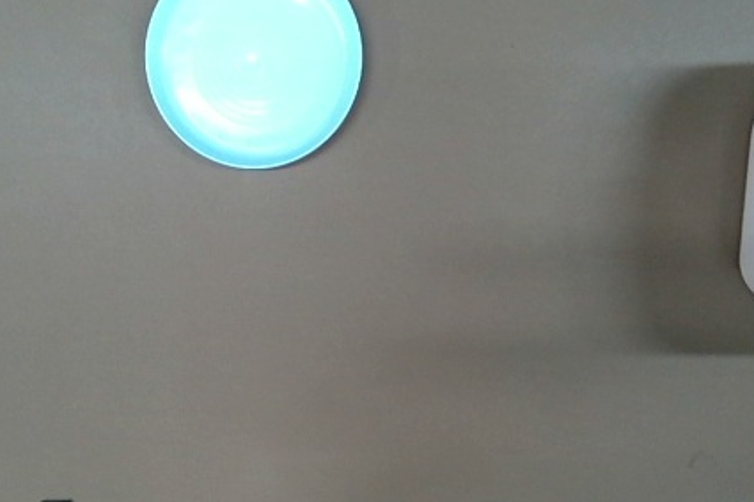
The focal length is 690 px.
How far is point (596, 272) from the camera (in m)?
0.622
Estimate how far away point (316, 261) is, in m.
0.629
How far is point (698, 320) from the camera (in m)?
0.626
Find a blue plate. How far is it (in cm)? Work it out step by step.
Pixel: (254, 43)
Opposite edges: (146, 55), (361, 55)
Apparent size = 361 - 146 = 215 px
Real size ≈ 18.4 cm
Distance from the camera = focal length × real size / apparent size = 690 × 18.4 / 215 = 59.1 cm
